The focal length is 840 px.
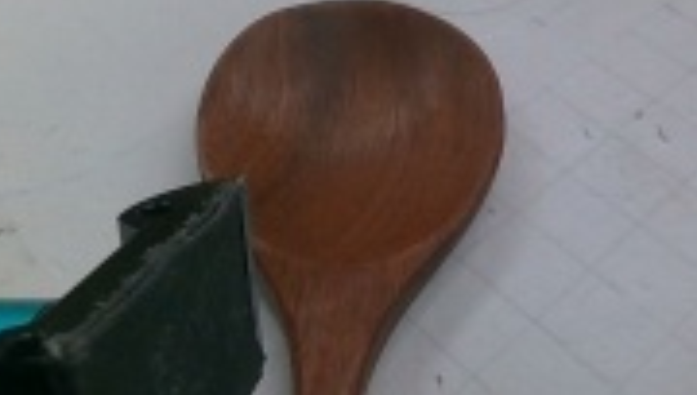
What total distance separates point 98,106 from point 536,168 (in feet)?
0.377

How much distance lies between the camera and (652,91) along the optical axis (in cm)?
22.8

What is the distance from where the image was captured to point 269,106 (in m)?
0.217

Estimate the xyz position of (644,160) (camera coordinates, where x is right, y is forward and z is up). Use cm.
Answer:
(7.8, 21.2, 1.0)

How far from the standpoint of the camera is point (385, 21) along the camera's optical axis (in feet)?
0.761

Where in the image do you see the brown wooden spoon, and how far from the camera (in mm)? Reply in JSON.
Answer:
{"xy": [346, 222], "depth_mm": 193}

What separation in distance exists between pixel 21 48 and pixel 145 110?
45 mm

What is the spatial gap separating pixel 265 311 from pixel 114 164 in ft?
0.196

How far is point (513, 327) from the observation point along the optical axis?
0.598 feet

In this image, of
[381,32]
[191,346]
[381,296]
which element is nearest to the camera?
[191,346]

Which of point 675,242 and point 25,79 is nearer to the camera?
point 675,242

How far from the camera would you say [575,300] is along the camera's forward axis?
18.5cm

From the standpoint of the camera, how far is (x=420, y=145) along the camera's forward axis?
210 mm

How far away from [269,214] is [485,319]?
0.176 ft

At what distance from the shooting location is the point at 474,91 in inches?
8.47

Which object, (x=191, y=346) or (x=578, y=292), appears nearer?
(x=191, y=346)

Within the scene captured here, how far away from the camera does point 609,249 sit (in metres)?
0.194

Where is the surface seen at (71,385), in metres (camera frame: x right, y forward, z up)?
(-0.020, 0.068, -0.014)
